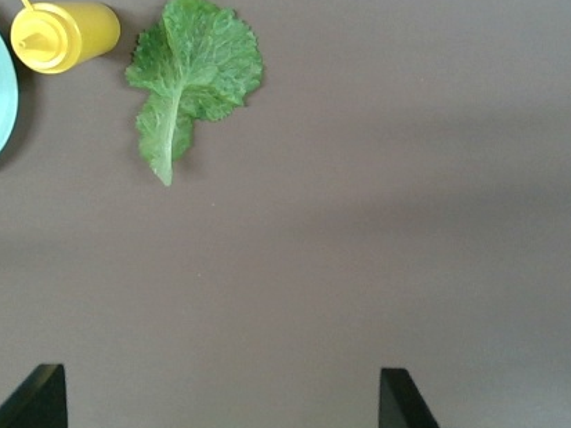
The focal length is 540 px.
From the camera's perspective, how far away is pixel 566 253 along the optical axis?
60.6 centimetres

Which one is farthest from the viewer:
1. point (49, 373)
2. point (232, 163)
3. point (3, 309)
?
point (3, 309)

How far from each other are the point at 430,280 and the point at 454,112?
18.9 cm

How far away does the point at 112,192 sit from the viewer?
539 millimetres

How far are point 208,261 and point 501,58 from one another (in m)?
0.361

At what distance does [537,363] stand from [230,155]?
0.444m

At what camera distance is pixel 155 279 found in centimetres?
57.8

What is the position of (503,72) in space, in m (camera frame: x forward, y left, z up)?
(0.526, -0.214, 0.140)

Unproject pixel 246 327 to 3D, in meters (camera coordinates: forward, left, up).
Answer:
(0.608, 0.044, -0.128)

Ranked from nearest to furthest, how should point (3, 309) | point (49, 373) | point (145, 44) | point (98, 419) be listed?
point (49, 373) < point (145, 44) < point (3, 309) < point (98, 419)

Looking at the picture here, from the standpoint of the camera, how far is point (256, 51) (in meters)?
0.498

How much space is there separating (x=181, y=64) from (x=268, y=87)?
8.7 cm

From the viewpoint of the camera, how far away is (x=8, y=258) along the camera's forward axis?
55.5 cm

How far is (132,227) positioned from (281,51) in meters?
0.235

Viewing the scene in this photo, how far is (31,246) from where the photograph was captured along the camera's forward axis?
552 millimetres

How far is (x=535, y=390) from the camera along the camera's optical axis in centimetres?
67.1

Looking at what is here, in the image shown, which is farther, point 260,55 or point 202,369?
point 202,369

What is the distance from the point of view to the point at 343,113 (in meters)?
0.528

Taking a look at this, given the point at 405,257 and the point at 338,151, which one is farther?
the point at 405,257

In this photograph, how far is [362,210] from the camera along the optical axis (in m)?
0.567

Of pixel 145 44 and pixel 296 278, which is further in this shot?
pixel 296 278

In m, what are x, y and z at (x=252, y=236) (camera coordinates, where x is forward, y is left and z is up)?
(0.568, 0.035, -0.024)

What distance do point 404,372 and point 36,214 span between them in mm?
489
